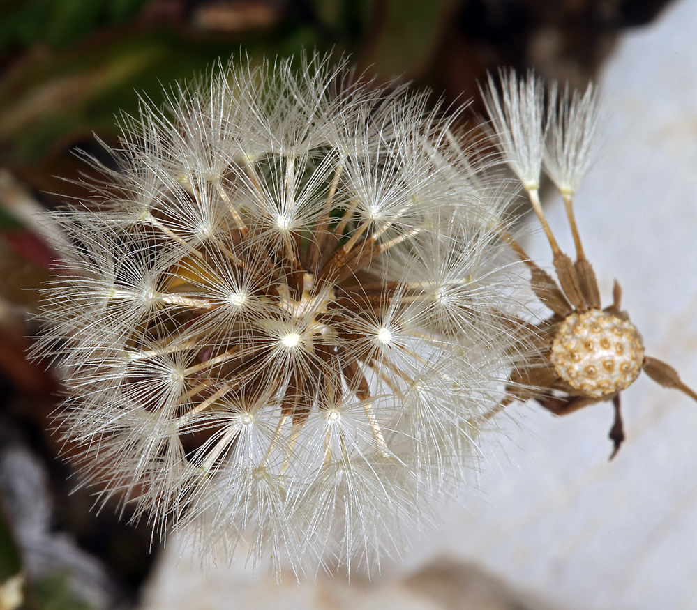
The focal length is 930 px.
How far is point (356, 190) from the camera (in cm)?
5.7
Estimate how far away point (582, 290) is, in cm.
6.0
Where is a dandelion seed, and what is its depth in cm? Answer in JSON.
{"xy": [283, 314], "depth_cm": 5.4}
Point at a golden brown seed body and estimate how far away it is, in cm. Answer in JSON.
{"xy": [597, 353], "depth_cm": 5.8}
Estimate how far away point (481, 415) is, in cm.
5.8
